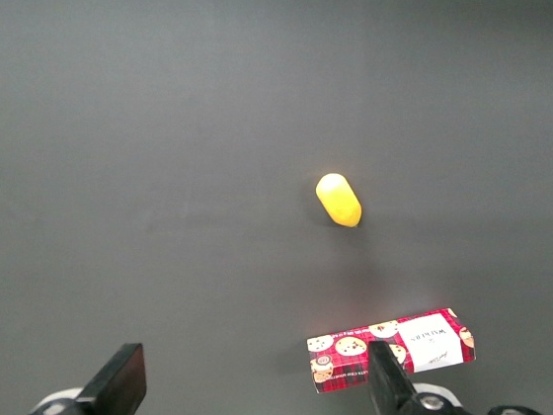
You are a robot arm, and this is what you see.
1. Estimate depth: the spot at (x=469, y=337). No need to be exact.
Somewhere near 58 centimeters.
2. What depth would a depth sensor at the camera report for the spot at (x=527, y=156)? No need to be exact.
About 57 centimeters.
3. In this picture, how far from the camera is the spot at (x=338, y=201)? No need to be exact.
The depth is 56 centimeters.
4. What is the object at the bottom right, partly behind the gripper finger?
It is a red plaid box with cartoon bear faces and a white label.
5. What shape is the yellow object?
A rounded, elongated oval
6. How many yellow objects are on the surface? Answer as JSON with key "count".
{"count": 1}
